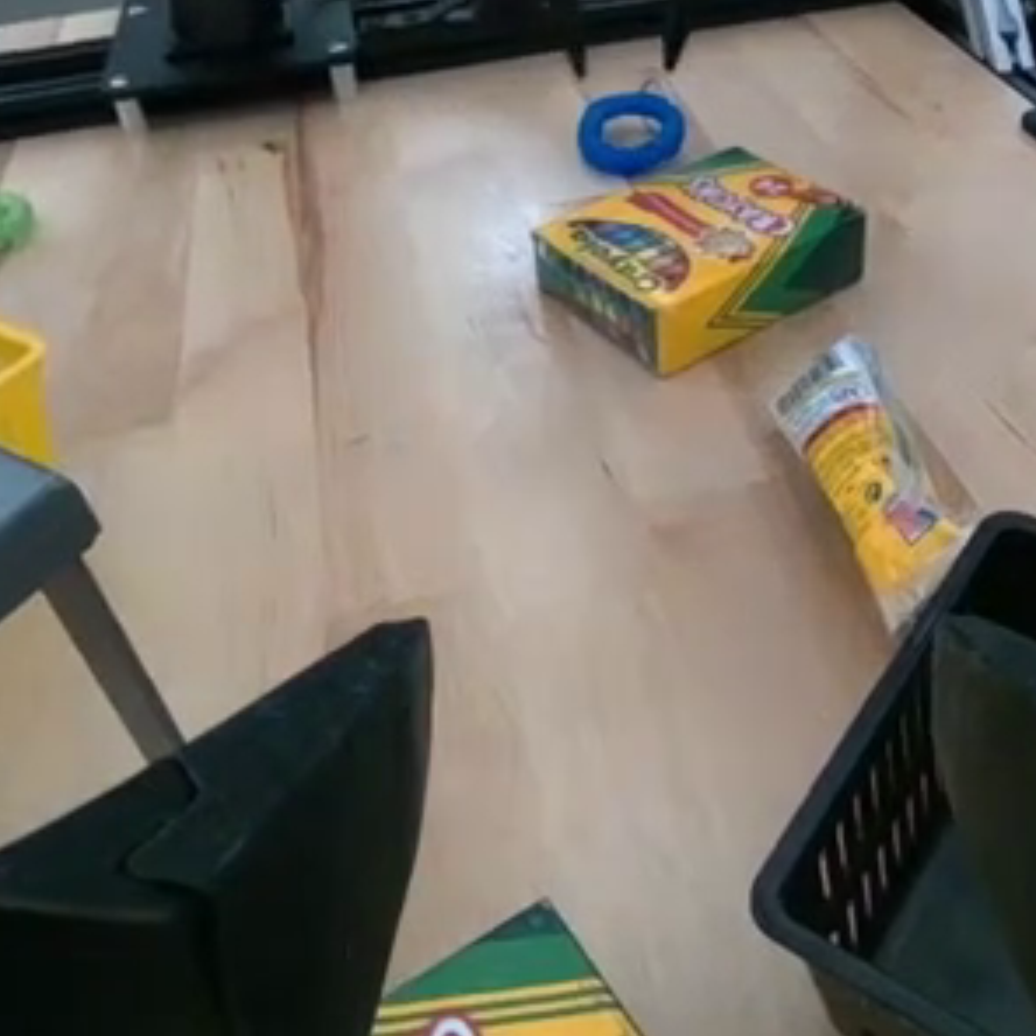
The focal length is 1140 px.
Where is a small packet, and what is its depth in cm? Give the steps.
Position in the image: (845, 428)
Endpoints: (834, 504), (916, 458)
Apparent size = sqrt((916 - 834)^2 + (504 - 458)^2) = 94 px
Real size: about 2.6 cm
Depth = focal length * real size / apparent size = 1140 * 2.6 / 94 = 31.5 cm
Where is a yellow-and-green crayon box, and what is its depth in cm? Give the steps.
Position in the image: (705, 253)
Endpoints: (581, 311), (825, 189)
Apparent size = sqrt((825 - 581)^2 + (311 - 189)^2) = 273 px
Real size: about 9.9 cm
Depth = focal length * real size / apparent size = 1140 * 9.9 / 273 = 41.3 cm
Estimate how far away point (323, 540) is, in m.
0.332
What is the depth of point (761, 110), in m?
0.532
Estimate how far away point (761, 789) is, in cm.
25.9
